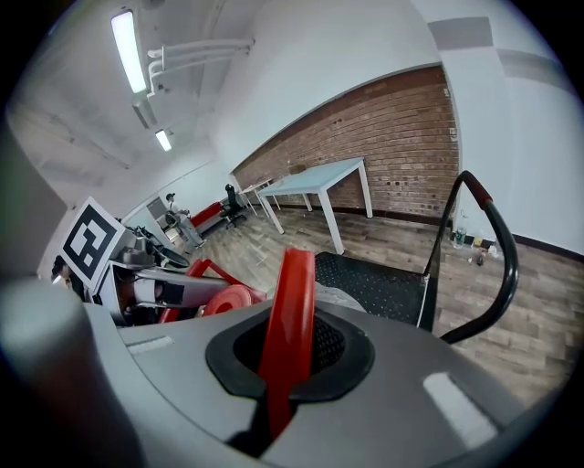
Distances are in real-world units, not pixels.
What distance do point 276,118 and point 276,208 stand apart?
195.5cm

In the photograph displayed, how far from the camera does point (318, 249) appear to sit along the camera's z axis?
1501 mm

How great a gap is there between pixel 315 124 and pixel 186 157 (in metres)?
4.490

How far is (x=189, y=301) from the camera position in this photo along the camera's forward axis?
0.399 feet

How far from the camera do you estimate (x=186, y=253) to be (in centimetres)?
346.6

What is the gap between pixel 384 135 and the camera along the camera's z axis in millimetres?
959

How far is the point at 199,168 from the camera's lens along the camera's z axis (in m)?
3.824

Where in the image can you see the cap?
(232, 299)

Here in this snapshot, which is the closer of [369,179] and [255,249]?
[369,179]

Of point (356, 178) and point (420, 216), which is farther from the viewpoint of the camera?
point (356, 178)

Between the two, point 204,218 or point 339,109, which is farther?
point 204,218

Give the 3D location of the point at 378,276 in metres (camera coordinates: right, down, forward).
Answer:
(0.530, 0.276, 0.771)

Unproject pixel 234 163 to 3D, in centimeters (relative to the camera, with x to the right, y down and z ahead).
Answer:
(-164.1, -192.6, 339.6)

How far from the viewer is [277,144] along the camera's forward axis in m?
2.032

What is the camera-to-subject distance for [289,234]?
79.72 inches

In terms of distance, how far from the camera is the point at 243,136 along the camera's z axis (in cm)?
238.0

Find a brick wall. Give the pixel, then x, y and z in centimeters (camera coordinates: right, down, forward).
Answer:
[401, 137], at (92.3, -81.8, 85.9)

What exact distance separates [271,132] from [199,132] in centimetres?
350.2

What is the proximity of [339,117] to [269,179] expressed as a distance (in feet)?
6.312
